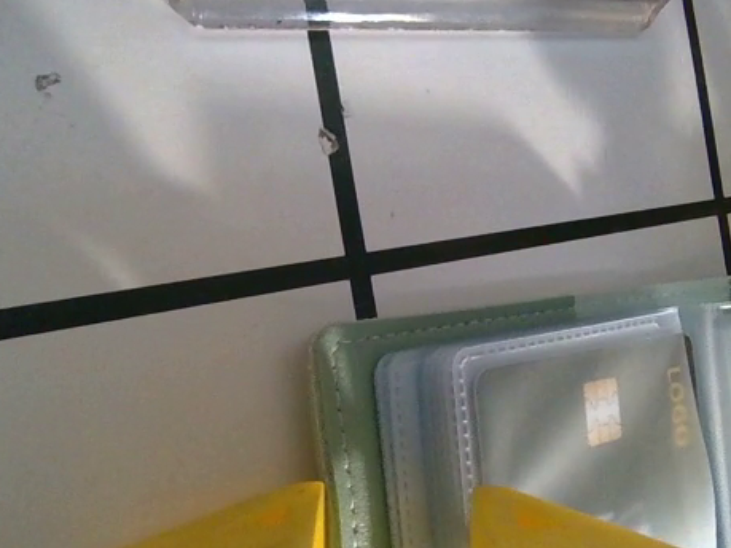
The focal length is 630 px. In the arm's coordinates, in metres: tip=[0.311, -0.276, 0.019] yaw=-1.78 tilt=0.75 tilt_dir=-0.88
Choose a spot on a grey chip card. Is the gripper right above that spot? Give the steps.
Grey chip card: at (598, 443)
Where the gripper would land: (372, 505)
Error right in the image ≈ 0.039 m
Error up in the image ≈ 0.008 m
Image right, in the arm's axes = (cos(yaw), sin(yaw)) = (cos(-1.78), sin(-1.78)) = (-0.208, -0.978)
Image up, in the arm's axes = (-sin(yaw), cos(yaw)) = (0.978, -0.208)
Move = error right × image right + error up × image up = 0.039 × (-0.208, -0.978) + 0.008 × (0.978, -0.208) = (0.000, -0.040) m
Goal = tip + move = (0.311, -0.276) + (0.000, -0.040) = (0.311, -0.316) m
Distance to move = √(0.000² + (-0.040)²) = 0.040 m
Lined up (within 0.02 m)? 0.040 ≥ 0.02, so no
